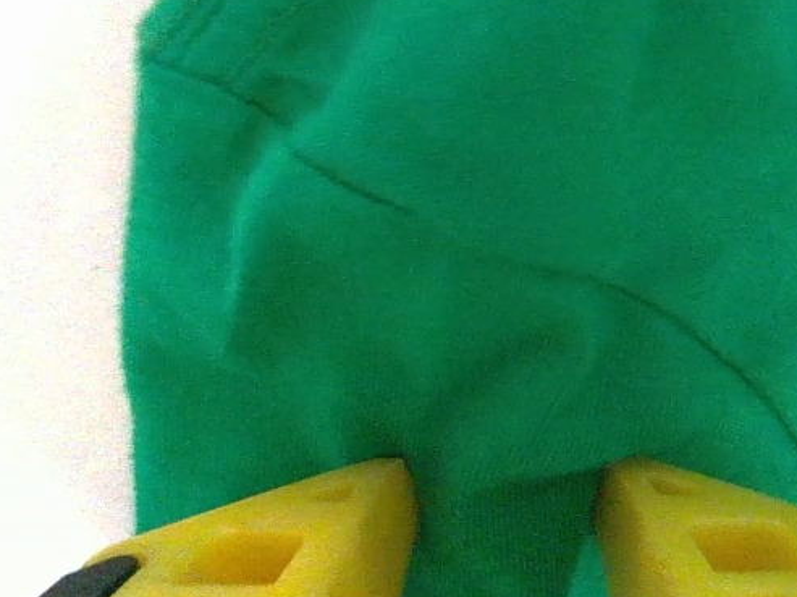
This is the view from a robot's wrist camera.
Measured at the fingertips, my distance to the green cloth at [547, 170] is 47 mm.
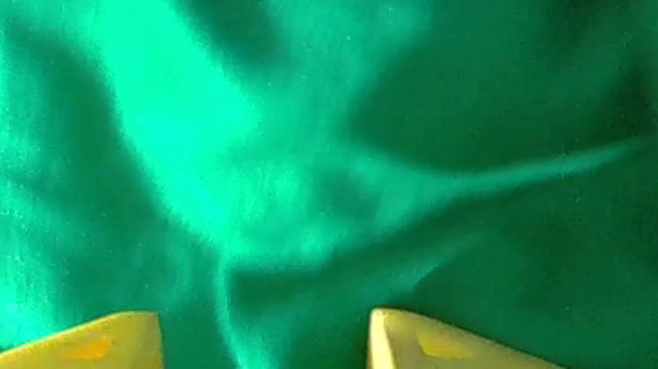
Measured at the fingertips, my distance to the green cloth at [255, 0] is 45 mm.
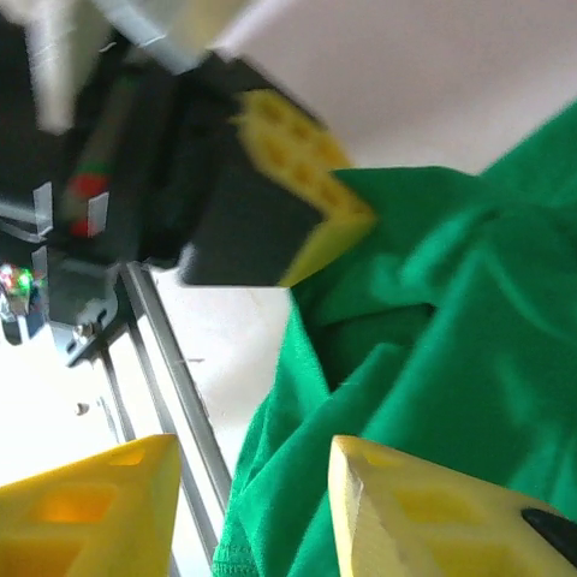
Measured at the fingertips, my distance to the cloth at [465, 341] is 68 mm.
